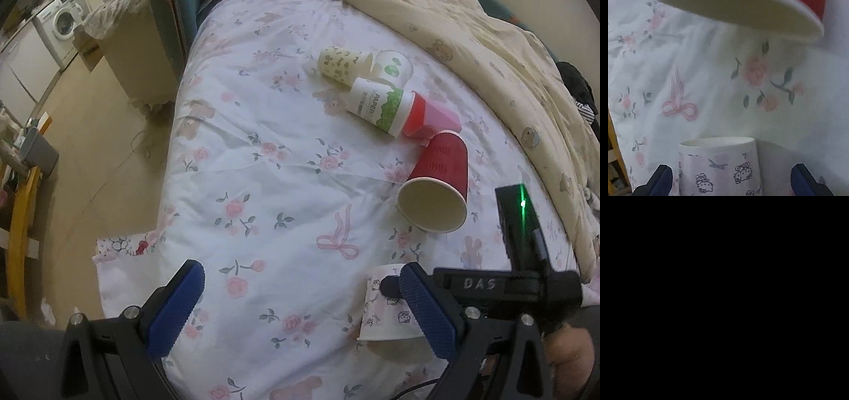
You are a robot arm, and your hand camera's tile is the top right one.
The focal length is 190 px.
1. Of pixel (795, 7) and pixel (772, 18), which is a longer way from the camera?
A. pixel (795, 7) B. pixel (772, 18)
B
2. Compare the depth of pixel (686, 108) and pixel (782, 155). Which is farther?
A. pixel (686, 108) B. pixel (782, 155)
A
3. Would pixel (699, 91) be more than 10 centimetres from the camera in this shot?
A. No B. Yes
B
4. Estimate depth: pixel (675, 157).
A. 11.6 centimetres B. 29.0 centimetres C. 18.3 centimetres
C
